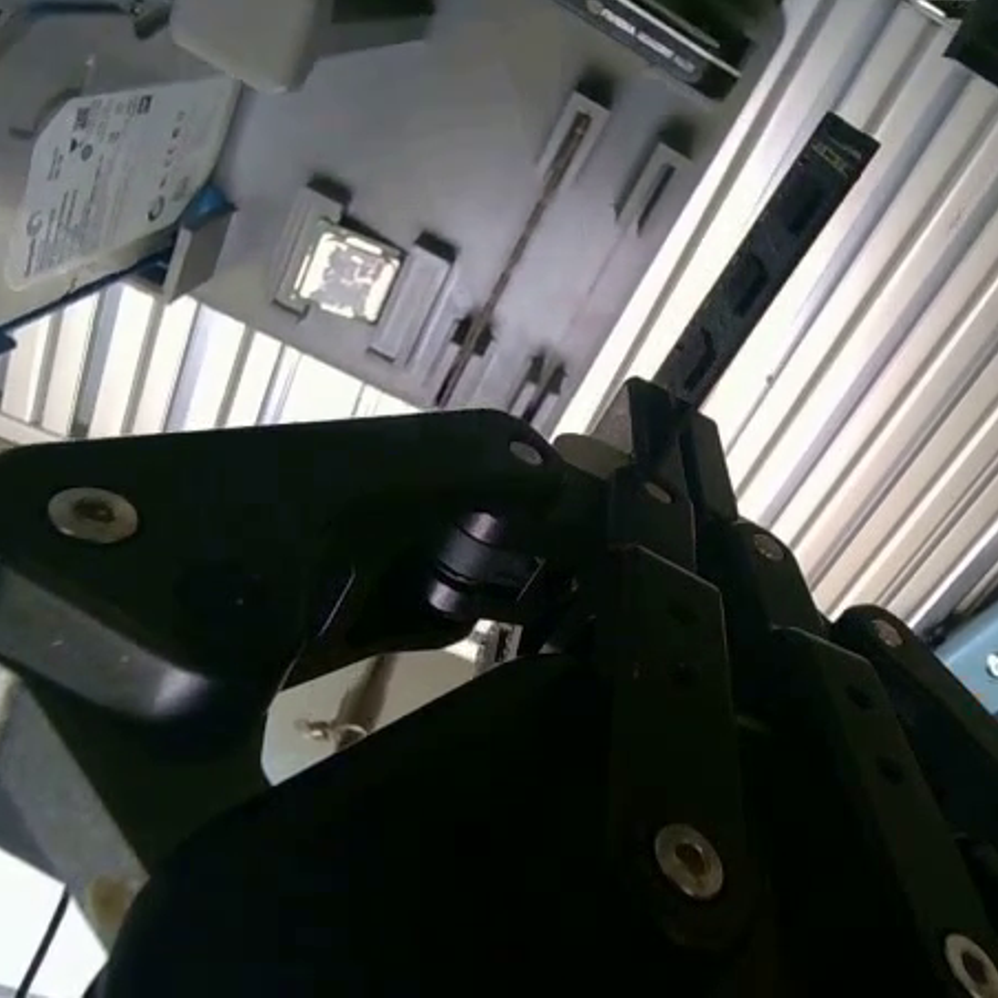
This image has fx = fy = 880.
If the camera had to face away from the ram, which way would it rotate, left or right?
Left
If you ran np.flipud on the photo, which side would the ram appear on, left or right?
Right
